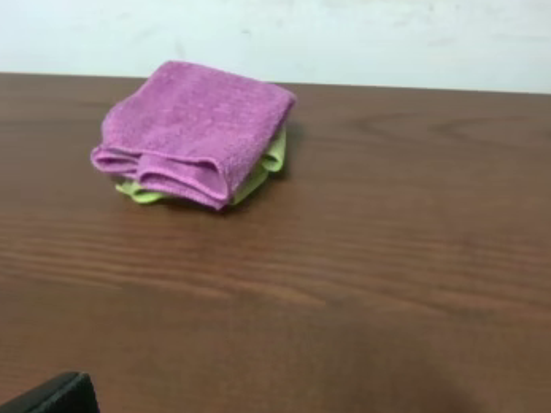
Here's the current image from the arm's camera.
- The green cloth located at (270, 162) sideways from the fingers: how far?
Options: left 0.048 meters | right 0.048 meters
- left 0.048 meters
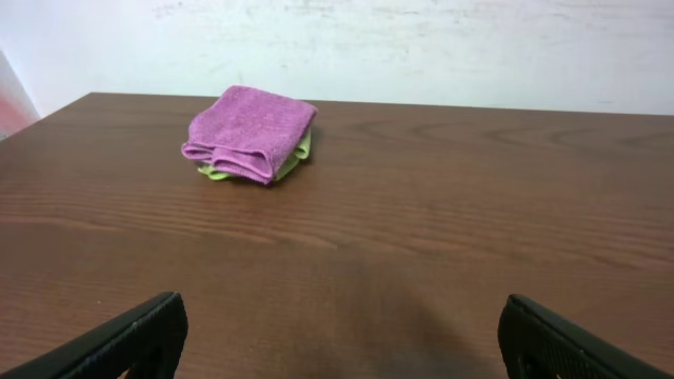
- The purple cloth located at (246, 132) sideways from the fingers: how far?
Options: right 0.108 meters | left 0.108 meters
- left 0.108 meters
